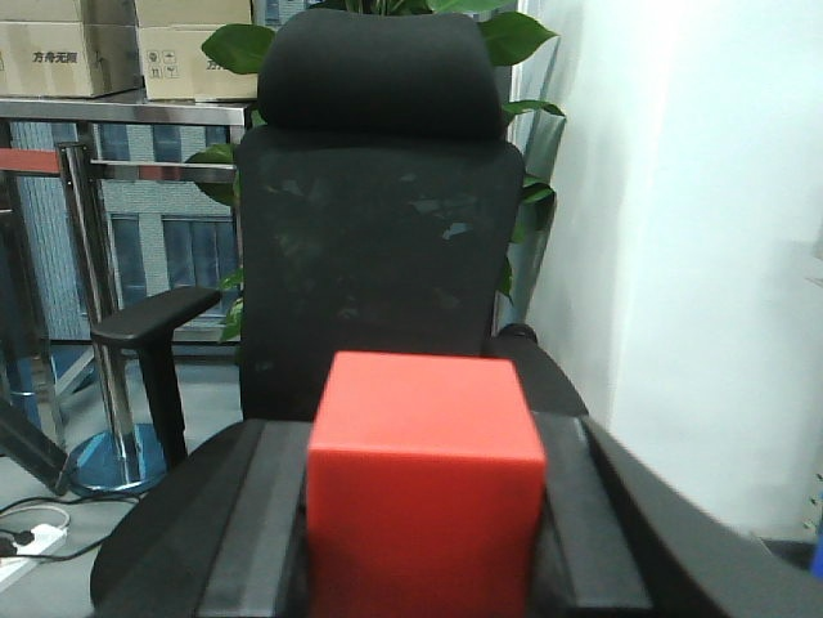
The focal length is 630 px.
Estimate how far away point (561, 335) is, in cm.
138.6
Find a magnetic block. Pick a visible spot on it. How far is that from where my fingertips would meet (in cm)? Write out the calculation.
Where the fingertips would meet: at (413, 445), depth ≈ 12.0 cm
Magnetic block: at (425, 480), depth ≈ 8.3 cm
Ahead = object depth - fingertip depth = 8.3 - 12.0 = -3.7 cm
Right of the fingertips ≈ 0.1 cm
Down from the fingertips ≈ -0.5 cm
Straight-line distance = √(ahead² + right² + down²) = √((-3.7)² + 0.1² + (-0.5)²) = 3.7 cm
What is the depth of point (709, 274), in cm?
102.6
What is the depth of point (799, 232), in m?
0.991
